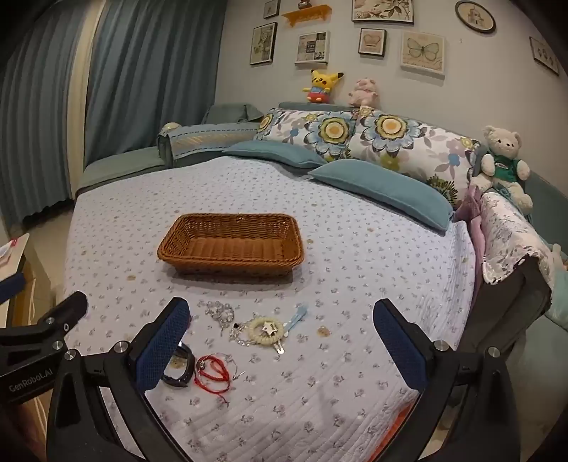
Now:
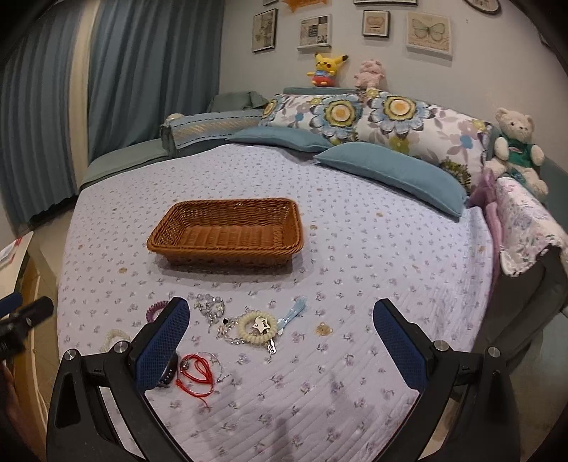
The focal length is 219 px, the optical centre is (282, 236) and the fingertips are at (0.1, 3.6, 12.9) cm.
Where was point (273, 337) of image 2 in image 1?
[280, 339]
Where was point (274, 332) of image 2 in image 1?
[281, 334]
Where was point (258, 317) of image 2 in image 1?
[266, 322]
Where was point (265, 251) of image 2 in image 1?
[270, 263]
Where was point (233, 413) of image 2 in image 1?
[249, 405]
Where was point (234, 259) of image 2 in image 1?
[241, 269]
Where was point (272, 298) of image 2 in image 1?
[277, 305]
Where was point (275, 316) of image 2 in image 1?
[281, 321]
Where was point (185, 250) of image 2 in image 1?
[195, 261]
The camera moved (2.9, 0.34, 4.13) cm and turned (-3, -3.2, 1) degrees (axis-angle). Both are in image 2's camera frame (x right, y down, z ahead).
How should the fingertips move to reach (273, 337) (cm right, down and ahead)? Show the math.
In image 1: (280, 339)
Lens distortion: small
Without the rotation = (280, 339) rotated by (3, 3.2, -1) degrees = (294, 325)
Disparity in x = 294 - 273 = 21 px
Pixels from centre = 294 - 282 = 12 px
Depth = (focal length · move right - pixels from centre · move ahead) / disparity = (219 · 2.9 - 12 · 4.13) / 21 = (635.1 - 49.56) / 21 = 585.54 / 21 = 27.9 cm
Right of the camera ≈ -1.3 cm
Down from the camera ≈ 13.9 cm
Offset = (right, down, depth) - fingertips = (-1.3, 13.9, 27.9) - (0.1, 3.6, 12.9) = (-1.4, 10.3, 15.0) cm
Is that point where the fingertips would close? no
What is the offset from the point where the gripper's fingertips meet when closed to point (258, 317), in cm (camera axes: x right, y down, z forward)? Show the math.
In image 1: (266, 322)
Lens distortion: small
Without the rotation = (266, 322) rotated by (3, 3.2, -1) degrees = (280, 309)
Disparity in x = 280 - 258 = 22 px
Pixels from centre = 280 - 282 = -2 px
Depth = (focal length · move right - pixels from centre · move ahead) / disparity = (219 · 2.9 - (-2) · 4.13) / 22 = (635.1 - (-8.26)) / 22 = 643.36 / 22 = 29.2 cm
Right of the camera ≈ -3.5 cm
Down from the camera ≈ 11.5 cm
Offset = (right, down, depth) - fingertips = (-3.5, 11.5, 29.2) - (0.1, 3.6, 12.9) = (-3.6, 7.9, 16.3) cm
Is that point where the fingertips would close? no
